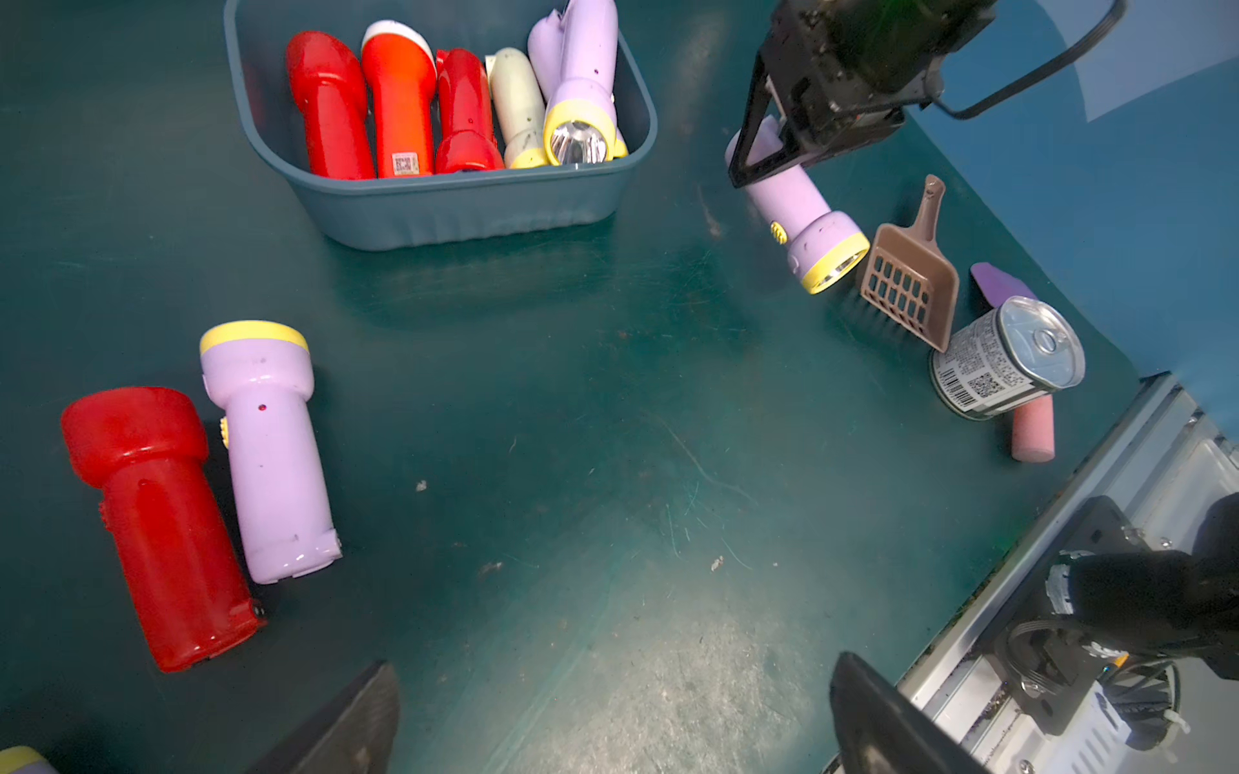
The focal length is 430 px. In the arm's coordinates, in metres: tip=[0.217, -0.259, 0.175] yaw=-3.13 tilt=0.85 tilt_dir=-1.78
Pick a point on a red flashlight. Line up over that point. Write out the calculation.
Red flashlight: pixel (159, 524)
Going straight down, the gripper lands at: (543, 602)
Gap right in the picture ≈ -0.170 m
Gap up in the picture ≈ 0.034 m
Picture right, in the arm's axes = (cos(yaw), sin(yaw)) = (cos(-3.13), sin(-3.13)) = (-1.000, -0.012)
Picture up, in the arm's axes = (-sin(yaw), cos(yaw)) = (0.012, -1.000)
Move = gap right × picture right + gap up × picture up = -0.170 × (-1.000, -0.012) + 0.034 × (0.012, -1.000) = (0.170, -0.032) m
New position = tip + move = (0.217, -0.259) + (0.170, -0.032) = (0.387, -0.291) m
Distance to move = √(0.170² + (-0.032)²) = 0.173 m
Already lined up (within 0.02 m)? 0.173 ≥ 0.02, so no
